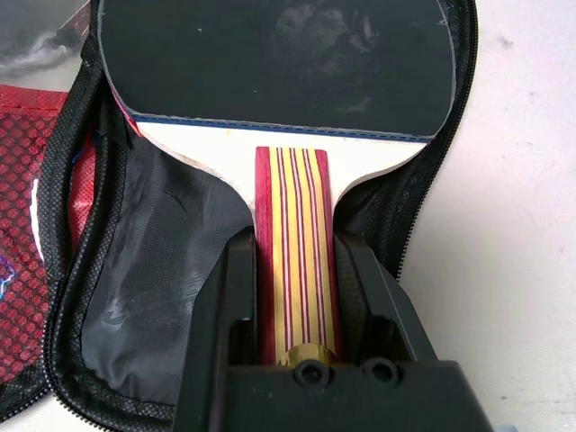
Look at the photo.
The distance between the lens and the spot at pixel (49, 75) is 171 millimetres.
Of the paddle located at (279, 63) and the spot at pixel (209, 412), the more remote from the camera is the paddle located at (279, 63).
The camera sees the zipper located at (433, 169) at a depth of 156 millimetres.
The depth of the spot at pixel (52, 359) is 132 millimetres.
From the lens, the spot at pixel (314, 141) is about 134 millimetres away.
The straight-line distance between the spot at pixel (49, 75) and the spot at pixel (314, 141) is 138 millimetres.
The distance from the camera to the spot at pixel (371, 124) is 139 millimetres.
